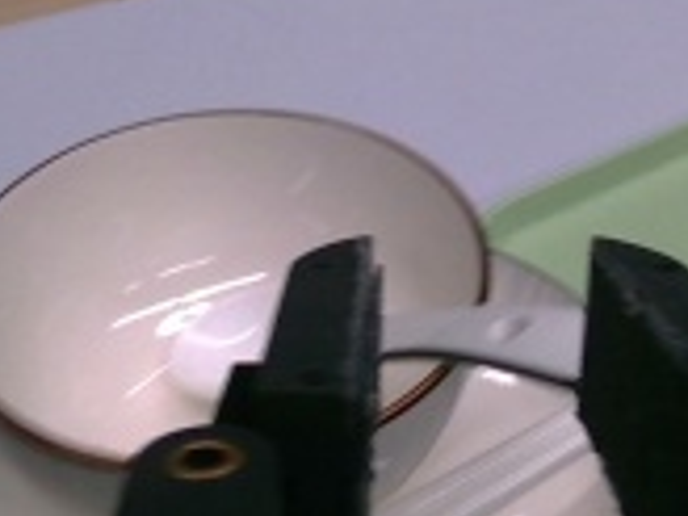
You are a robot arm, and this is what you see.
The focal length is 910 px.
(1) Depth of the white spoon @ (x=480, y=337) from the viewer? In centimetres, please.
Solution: It's roughly 16.3 centimetres from the lens.
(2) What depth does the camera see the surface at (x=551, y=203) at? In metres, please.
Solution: The surface at (x=551, y=203) sits about 0.319 metres away.
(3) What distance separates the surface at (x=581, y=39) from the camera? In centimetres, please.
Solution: Around 42.9 centimetres.
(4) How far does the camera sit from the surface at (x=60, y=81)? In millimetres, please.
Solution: 402 millimetres or so.
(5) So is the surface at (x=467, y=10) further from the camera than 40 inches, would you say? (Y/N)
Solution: N
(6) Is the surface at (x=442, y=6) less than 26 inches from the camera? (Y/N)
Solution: Y
